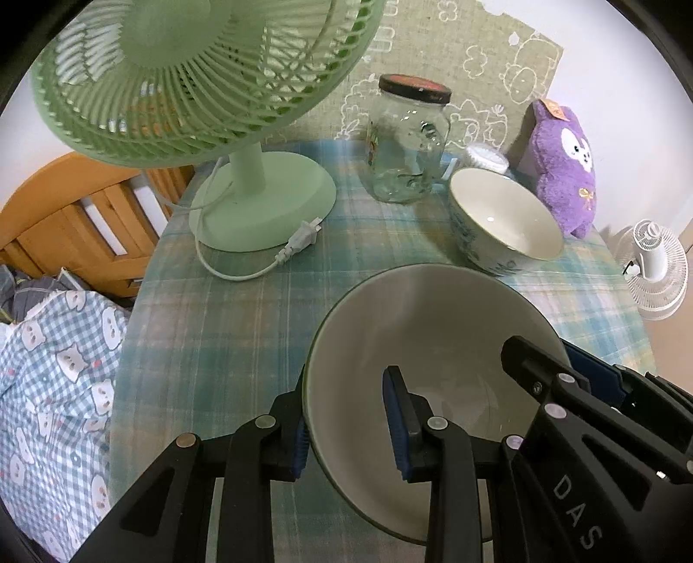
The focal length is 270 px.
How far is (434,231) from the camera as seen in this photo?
0.884 ft

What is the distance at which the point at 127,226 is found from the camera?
1.211 ft

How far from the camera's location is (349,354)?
0.114 meters

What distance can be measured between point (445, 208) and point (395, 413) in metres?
0.277

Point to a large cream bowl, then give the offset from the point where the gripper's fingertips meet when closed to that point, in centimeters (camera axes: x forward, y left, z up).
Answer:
(433,338), offset (0.8, -4.6, 1.5)

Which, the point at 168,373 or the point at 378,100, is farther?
the point at 378,100

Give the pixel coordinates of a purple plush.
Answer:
(563, 165)

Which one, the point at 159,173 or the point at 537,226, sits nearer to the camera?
the point at 537,226

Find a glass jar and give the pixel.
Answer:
[407,143]

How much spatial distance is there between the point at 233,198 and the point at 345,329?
219 millimetres

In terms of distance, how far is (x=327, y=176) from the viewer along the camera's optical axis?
0.956ft

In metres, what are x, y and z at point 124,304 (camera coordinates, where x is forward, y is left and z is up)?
(0.542, 0.623, -0.005)

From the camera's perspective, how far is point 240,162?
0.720 ft

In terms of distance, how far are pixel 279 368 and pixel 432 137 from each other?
0.788ft

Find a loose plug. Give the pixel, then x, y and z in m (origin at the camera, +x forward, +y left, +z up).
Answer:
(303, 238), at (0.228, 0.040, 0.056)

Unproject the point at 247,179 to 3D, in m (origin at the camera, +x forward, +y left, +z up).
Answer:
(0.238, 0.105, 0.126)

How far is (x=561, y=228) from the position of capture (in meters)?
0.285

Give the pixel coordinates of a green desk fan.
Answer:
(260,199)

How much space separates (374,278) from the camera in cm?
12.0

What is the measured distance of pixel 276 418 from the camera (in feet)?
0.250

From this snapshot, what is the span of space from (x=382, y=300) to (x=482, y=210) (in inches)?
7.60

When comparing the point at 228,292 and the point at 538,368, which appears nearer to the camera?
the point at 538,368
